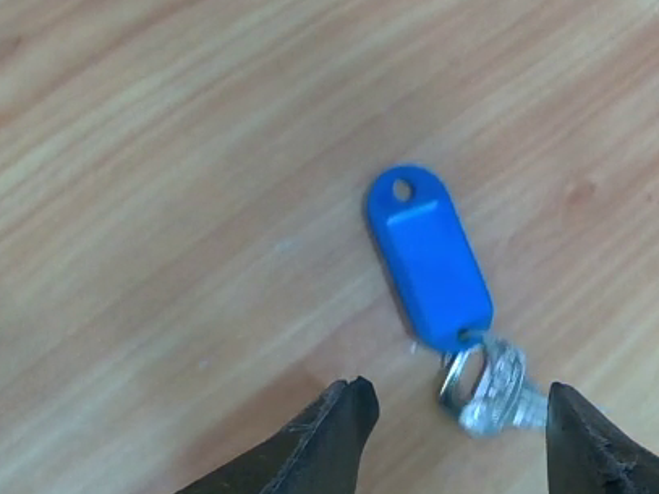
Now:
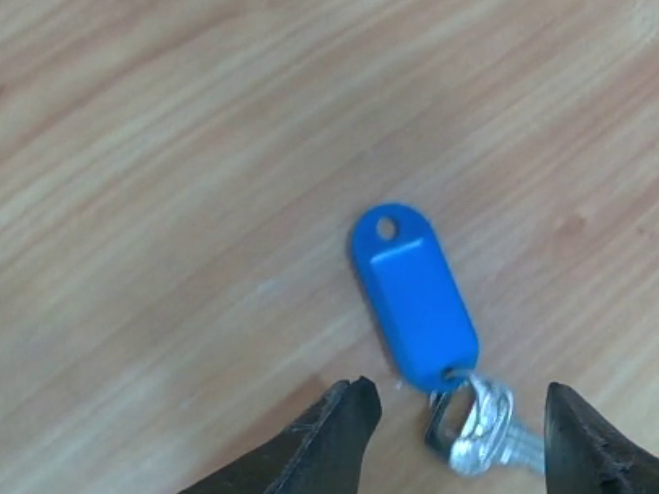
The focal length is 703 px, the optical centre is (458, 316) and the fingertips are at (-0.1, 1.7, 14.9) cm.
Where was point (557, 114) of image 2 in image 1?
[569, 80]
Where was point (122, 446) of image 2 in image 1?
[142, 402]
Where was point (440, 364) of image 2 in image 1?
[455, 325]
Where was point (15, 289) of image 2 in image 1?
[32, 244]
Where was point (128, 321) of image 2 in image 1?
[145, 278]
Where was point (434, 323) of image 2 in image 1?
[449, 285]
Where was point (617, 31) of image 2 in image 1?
[627, 0]
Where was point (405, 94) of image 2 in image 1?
[423, 56]
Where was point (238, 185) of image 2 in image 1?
[256, 143]
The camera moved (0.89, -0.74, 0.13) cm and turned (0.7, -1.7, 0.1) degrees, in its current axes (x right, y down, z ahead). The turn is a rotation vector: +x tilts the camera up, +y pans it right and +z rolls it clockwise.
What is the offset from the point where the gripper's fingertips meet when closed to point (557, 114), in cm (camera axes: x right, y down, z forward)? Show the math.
In image 1: (569, 80)
Lens distortion: small
Corrected for the turn = (569, 80) rotated by (-0.7, 1.7, -0.1) degrees = (590, 88)
Disparity in x = 590 - 557 = 33 px
Pixels from centre = 590 - 458 = 132 px
Depth = (focal length * move right - pixels from centre * move ahead) / disparity = (703 * 0.89 - 132 * 0.13) / 33 = (625.67 - 17.16) / 33 = 608.51 / 33 = 18.4 cm
Right of the camera = (x - centre x) * depth / focal length = (557 - 458) * 18.4 / 703 = 2.6 cm
Down from the camera = (y - centre y) * depth / focal length = (114 - 316) * 18.4 / 703 = -5.3 cm
From the fingertips = (right, down, depth) - fingertips = (2.6, -5.3, 18.4) - (-0.1, 1.7, 14.9) = (2.7, -7.0, 3.5) cm
Between the fingers? no
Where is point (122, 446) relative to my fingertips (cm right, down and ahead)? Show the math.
In image 1: (142, 402)
Lens distortion: small
Corrected for the turn = (142, 402) rotated by (-0.7, 1.7, -0.1) degrees = (166, 410)
Disparity in x = 166 - 122 = 44 px
Pixels from centre = 166 - 458 = -292 px
Depth = (focal length * move right - pixels from centre * move ahead) / disparity = (703 * 0.89 - (-292) * 0.13) / 44 = (625.67 - (-37.96)) / 44 = 663.63 / 44 = 15.1 cm
Right of the camera = (x - centre x) * depth / focal length = (122 - 458) * 15.1 / 703 = -7.2 cm
Down from the camera = (y - centre y) * depth / focal length = (446 - 316) * 15.1 / 703 = 2.8 cm
From the fingertips = (right, down, depth) - fingertips = (-7.2, 2.8, 15.1) - (-0.1, 1.7, 14.9) = (-7.1, 1.1, 0.2) cm
Between the fingers? no
